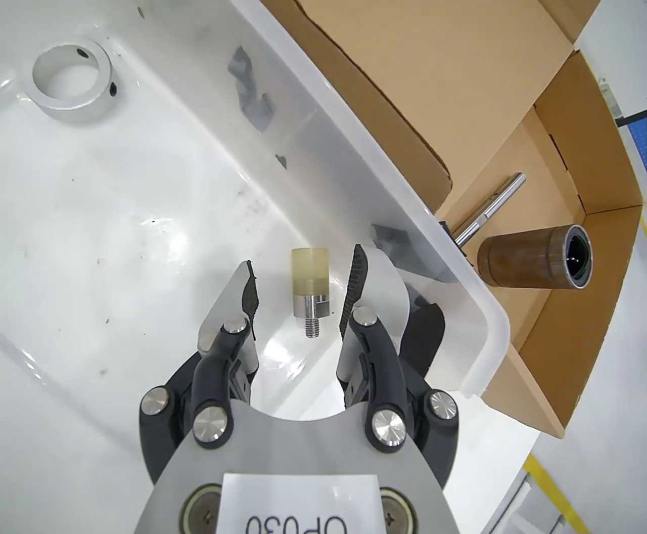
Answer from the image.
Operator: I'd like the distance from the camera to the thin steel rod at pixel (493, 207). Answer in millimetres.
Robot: 236 millimeters.
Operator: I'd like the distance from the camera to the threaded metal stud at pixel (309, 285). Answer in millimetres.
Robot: 159 millimeters.
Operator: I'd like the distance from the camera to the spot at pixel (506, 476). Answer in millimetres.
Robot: 257 millimeters.
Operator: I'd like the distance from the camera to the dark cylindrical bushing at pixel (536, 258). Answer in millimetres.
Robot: 190 millimeters.
